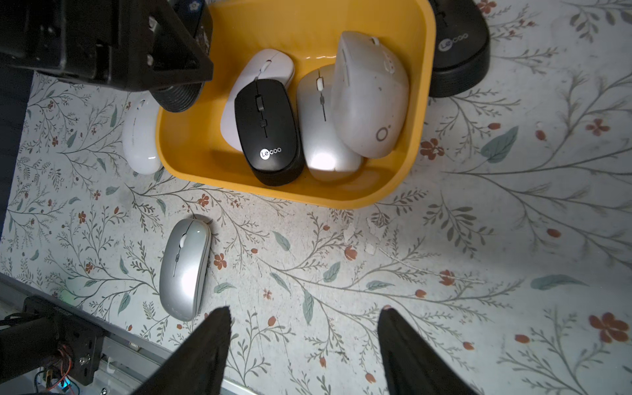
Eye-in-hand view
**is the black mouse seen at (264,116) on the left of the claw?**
Yes

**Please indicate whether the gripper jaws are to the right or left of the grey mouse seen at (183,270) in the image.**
right

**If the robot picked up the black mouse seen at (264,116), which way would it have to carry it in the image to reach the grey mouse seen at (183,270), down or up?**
down

